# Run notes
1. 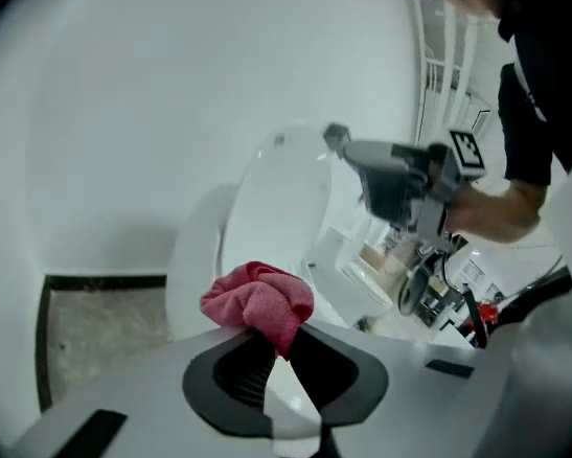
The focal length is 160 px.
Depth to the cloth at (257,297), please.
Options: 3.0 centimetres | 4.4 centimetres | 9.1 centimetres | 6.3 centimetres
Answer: 9.1 centimetres
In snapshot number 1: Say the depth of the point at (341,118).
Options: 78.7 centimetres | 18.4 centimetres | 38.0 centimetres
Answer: 78.7 centimetres
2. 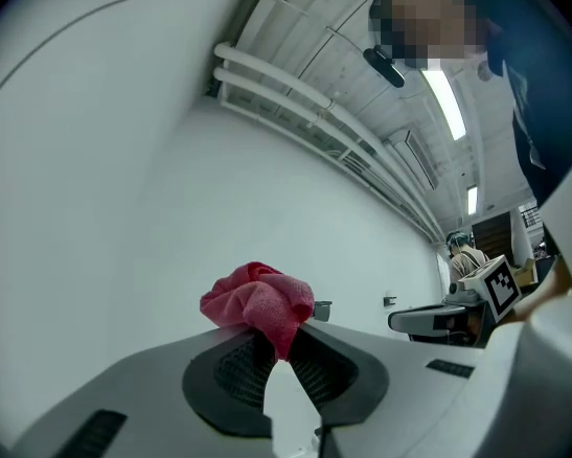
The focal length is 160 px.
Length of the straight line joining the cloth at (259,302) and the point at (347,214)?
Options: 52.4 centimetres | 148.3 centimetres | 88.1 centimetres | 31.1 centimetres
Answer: 148.3 centimetres
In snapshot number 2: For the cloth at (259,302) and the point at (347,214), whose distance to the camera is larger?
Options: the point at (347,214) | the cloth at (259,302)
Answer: the point at (347,214)
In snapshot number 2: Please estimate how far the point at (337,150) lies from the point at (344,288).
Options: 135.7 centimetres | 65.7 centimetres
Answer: 135.7 centimetres
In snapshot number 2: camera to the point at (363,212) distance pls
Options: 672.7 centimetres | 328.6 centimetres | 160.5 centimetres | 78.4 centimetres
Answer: 160.5 centimetres
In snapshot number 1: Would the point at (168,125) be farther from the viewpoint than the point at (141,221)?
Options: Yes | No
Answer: No
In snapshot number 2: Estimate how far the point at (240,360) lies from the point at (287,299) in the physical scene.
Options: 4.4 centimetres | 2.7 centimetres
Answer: 4.4 centimetres
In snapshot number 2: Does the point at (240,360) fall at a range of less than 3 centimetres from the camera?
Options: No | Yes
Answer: No
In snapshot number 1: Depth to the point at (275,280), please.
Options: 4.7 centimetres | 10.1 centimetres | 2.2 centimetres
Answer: 10.1 centimetres
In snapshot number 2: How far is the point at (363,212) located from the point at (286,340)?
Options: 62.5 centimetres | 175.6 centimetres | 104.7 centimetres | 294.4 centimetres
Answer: 175.6 centimetres
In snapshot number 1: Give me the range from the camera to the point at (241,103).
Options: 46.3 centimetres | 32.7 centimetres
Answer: 46.3 centimetres
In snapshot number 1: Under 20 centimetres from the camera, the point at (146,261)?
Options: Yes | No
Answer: No
